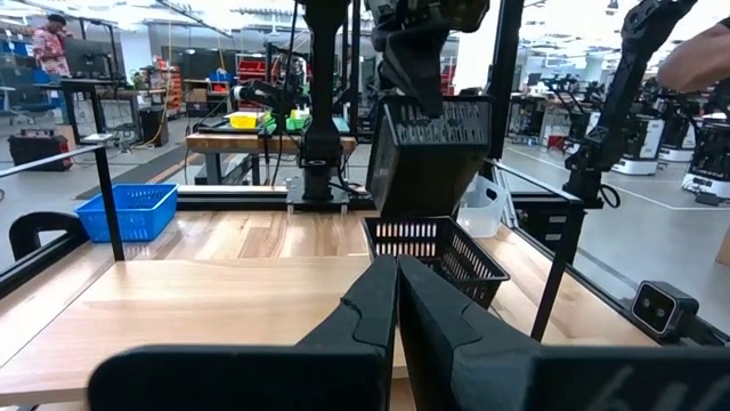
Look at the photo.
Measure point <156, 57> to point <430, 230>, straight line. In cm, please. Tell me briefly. My estimate is 489 cm.
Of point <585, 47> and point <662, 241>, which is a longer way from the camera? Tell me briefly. That would be point <585, 47>.
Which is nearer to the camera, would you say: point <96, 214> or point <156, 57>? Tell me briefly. Point <96, 214> sits closer.
